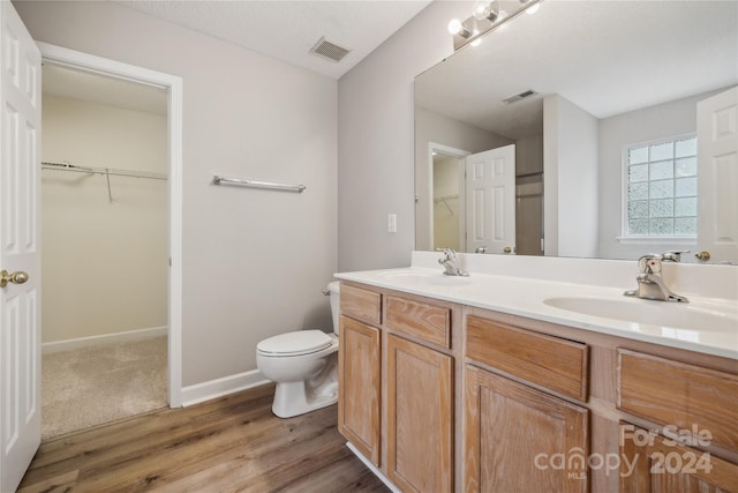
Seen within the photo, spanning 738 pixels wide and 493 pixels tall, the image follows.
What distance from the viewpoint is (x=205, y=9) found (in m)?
1.83

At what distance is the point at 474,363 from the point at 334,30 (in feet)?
6.95

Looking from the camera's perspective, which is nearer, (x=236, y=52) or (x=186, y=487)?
(x=186, y=487)

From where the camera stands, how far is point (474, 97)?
1.63m

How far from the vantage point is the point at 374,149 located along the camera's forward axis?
7.37ft

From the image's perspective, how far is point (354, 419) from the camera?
1.44 meters

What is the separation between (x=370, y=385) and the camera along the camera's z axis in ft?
4.37

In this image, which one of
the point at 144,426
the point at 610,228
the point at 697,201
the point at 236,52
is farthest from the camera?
the point at 236,52

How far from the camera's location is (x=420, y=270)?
181 centimetres

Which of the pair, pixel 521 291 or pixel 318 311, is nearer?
pixel 521 291

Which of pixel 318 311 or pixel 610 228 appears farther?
pixel 318 311

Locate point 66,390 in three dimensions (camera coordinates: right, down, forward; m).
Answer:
(-2.08, 0.99, 2.13)

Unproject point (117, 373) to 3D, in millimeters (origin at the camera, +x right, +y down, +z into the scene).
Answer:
(-1962, 988, 2418)

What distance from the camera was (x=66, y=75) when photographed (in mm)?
2486

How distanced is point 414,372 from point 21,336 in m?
1.68

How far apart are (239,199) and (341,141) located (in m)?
0.96

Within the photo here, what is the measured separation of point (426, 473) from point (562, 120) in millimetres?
1468

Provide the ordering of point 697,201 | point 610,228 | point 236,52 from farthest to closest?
point 236,52 → point 610,228 → point 697,201

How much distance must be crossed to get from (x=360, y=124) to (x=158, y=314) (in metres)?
2.91

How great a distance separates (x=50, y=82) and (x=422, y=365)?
3686 millimetres

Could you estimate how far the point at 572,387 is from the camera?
707 mm

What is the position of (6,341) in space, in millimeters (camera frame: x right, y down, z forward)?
(-1409, 367, 1207)

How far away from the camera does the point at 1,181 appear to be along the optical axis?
1.16m
